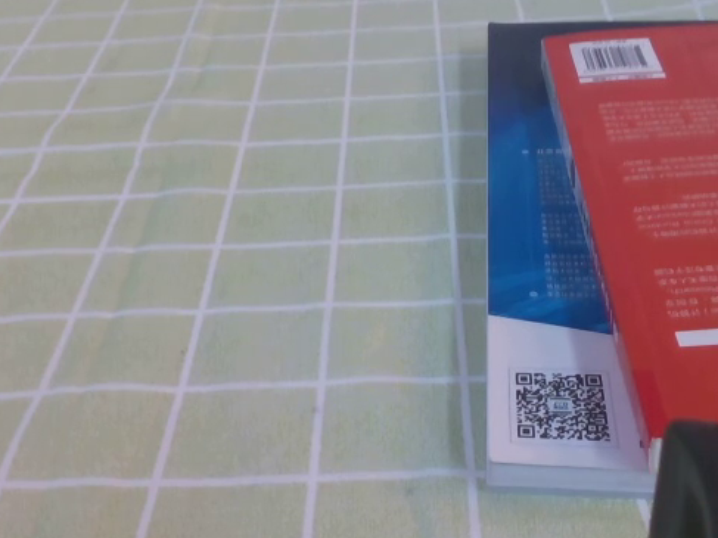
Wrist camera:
1. Depth estimate for the spot at (339, 126), please. (Unit: cm)
I'd say 44.2 cm.
2. please estimate depth for the red book
(Unit: cm)
Write "N/A" for anything that's not in the picture.
It's roughly 31.7 cm from the lens.
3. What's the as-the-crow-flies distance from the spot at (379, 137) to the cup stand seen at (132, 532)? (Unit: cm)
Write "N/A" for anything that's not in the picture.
N/A
